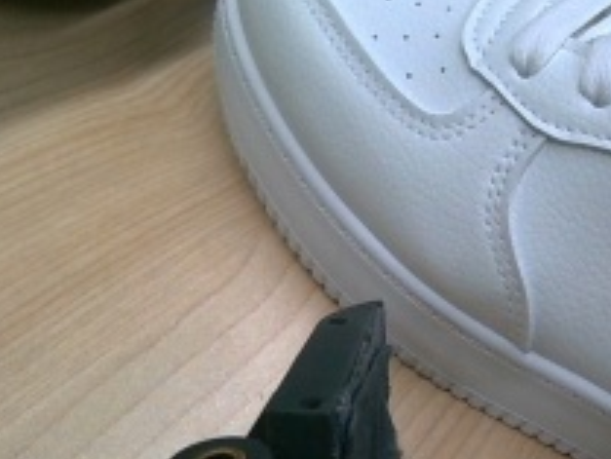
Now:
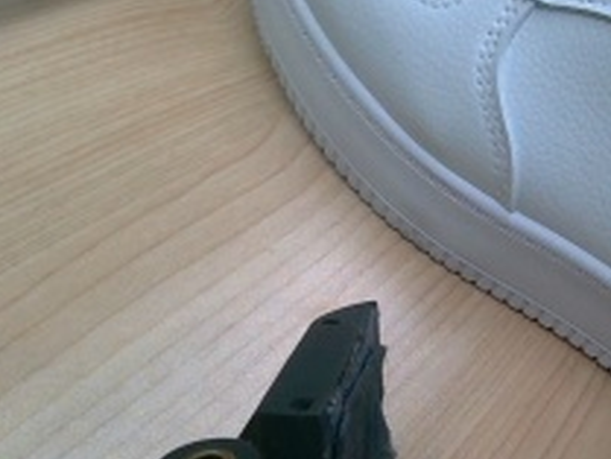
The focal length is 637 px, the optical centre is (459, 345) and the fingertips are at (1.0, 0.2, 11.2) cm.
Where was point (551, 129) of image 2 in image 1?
[570, 272]
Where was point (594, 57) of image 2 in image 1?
out of view
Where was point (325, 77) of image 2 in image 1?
[311, 203]
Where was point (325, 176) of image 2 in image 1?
[315, 299]
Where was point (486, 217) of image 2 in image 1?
[498, 356]
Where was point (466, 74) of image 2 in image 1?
[472, 213]
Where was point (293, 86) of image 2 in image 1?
[274, 206]
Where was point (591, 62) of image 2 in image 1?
out of view
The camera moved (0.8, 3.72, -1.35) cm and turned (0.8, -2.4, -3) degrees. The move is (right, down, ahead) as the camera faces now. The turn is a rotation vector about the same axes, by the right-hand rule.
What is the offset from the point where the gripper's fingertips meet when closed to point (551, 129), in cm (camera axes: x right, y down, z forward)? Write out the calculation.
Match in image 1: (570, 272)
Lens distortion: small
Corrected for the turn = (570, 272) rotated by (-0.8, 2.4, 3) degrees = (601, 287)
Shift in y = 287 - 129 = 158 px
Pixels from centre = 287 - 345 = -58 px
Depth = (focal length × move down - pixels from centre × move ahead) / shift = (637 × 3.72 - (-58) × (-1.35)) / 158 = (2369.64 - 78.3) / 158 = 2291.34 / 158 = 14.5 cm
Right of the camera = (x - centre x) × depth / focal length = (551 - 459) × 14.5 / 637 = 2.1 cm
Down from the camera = (y - centre y) × depth / focal length = (129 - 345) × 14.5 / 637 = -4.9 cm
Offset = (right, down, depth) - fingertips = (2.1, -4.9, 14.5) - (1.0, 0.2, 11.2) = (1.1, -5.1, 3.3) cm
Between the fingers? no
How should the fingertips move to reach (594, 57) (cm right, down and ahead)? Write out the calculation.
Match in image 1: out of view, so can't triangulate
Depth ≈ 13.7 cm
Right of the camera = (x - centre x) × depth / focal length = (594 - 459) × 13.7 / 637 = 2.9 cm
Down from the camera = (y - centre y) × depth / focal length = (57 - 345) × 13.7 / 637 = -6.2 cm
Offset = (right, down, depth) - fingertips = (2.9, -6.2, 13.7) - (1.0, 0.2, 11.2) = (1.9, -6.4, 2.5) cm
Between the fingers? no
